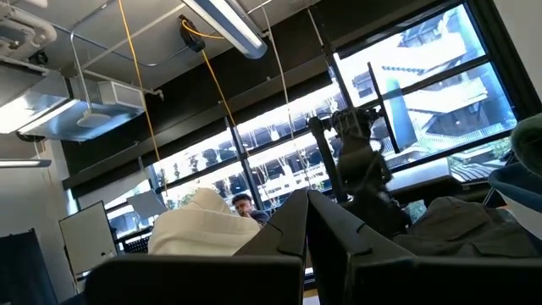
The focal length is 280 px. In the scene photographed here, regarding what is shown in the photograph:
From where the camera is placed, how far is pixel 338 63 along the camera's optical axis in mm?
3152

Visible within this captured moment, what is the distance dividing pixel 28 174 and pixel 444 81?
17.534ft

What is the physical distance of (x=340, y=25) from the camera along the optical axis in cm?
304.0

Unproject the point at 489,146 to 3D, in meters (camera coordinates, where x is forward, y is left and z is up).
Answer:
(2.800, -2.229, 0.087)

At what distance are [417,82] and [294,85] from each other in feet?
4.482

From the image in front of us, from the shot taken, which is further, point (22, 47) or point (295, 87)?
point (295, 87)

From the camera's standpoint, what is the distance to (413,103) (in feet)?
9.912

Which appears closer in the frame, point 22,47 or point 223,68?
point 22,47

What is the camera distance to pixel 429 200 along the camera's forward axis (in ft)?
3.447

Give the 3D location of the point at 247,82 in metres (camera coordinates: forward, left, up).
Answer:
(3.344, 0.314, 0.889)

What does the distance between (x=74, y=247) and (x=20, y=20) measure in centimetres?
286.9

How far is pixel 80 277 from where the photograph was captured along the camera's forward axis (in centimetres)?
360.7

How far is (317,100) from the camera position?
326.1 cm

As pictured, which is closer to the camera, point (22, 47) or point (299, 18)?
point (22, 47)

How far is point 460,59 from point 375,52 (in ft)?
2.841

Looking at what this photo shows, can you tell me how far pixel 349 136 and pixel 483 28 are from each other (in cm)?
46.1

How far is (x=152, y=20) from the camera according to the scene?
264.1cm

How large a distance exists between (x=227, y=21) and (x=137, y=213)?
270.1 centimetres

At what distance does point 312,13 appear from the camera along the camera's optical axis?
10.192ft

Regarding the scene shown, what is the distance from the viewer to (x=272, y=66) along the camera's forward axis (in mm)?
3263

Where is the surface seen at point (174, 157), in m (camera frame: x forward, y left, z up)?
(3.716, 1.339, -0.023)
